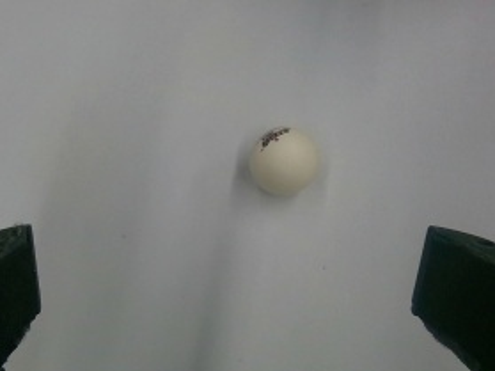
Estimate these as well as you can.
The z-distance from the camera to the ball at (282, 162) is 8 in.
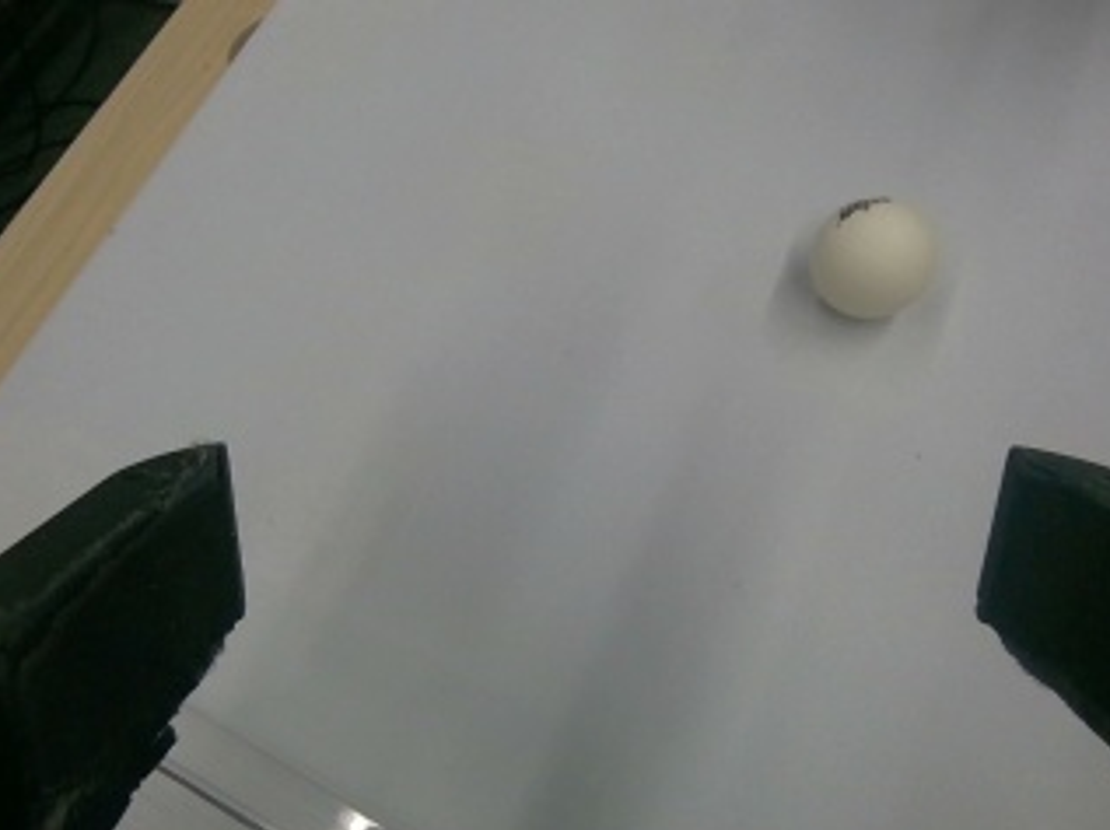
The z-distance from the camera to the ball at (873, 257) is 9 in.
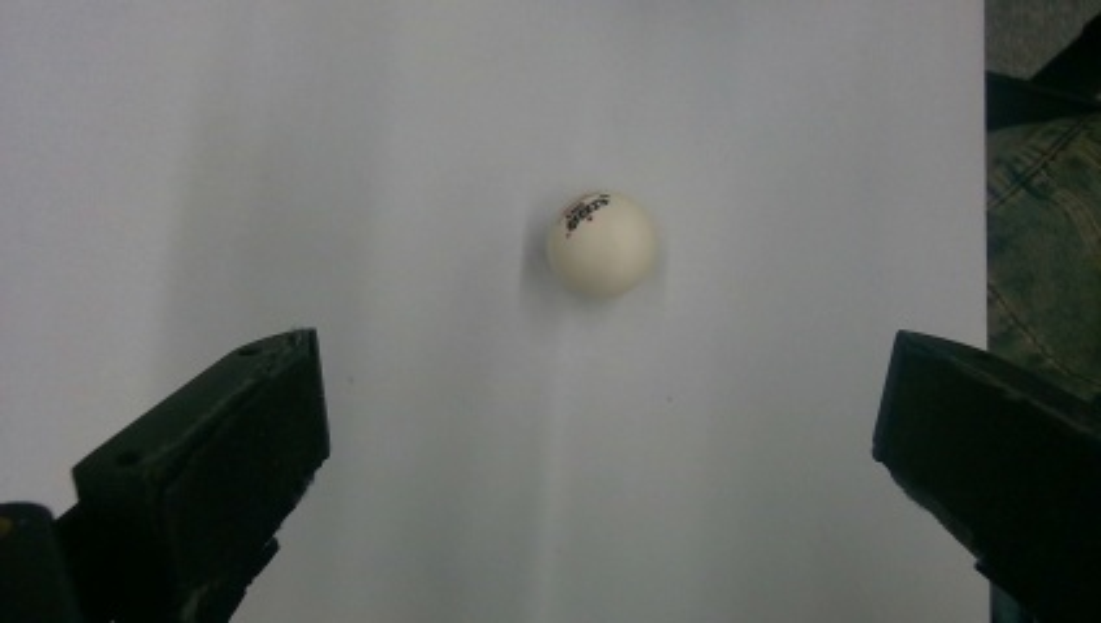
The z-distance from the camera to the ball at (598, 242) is 8 in.
